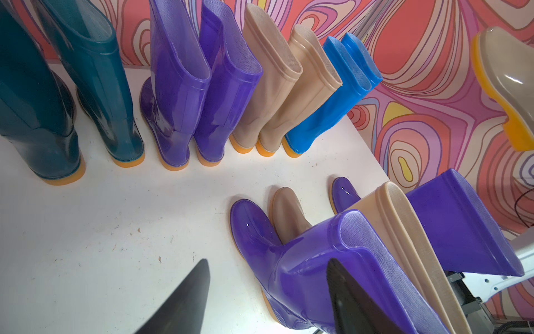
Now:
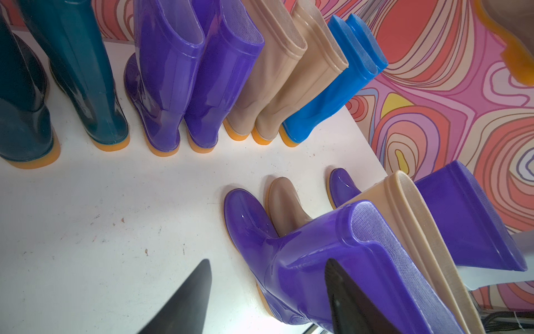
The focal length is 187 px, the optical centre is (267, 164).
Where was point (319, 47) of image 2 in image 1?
[314, 68]
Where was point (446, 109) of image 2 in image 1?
[446, 117]
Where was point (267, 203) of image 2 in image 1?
[271, 212]
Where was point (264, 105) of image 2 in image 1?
[265, 121]
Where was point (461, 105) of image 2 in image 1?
[460, 112]
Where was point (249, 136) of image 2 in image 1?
[253, 149]
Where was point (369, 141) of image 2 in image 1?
[371, 149]
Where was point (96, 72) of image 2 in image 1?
[120, 103]
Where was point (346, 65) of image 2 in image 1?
[340, 84]
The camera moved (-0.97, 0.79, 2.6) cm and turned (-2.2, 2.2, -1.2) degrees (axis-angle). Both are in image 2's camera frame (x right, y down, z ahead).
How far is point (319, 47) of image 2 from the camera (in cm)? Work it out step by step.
Match in image 1: (314, 68)
Lens distortion: small, but non-square pixels can throw off triangulation
Depth ~ 32.0 cm
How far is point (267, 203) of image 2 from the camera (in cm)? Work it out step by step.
Match in image 1: (271, 212)
Lens distortion: small
Without the rotation = (271, 212) rotated by (2.2, -2.2, 1.2) degrees = (263, 204)
Disparity in x = 263 - 267 = -4 px, too small to triangulate
Depth ~ 44.1 cm
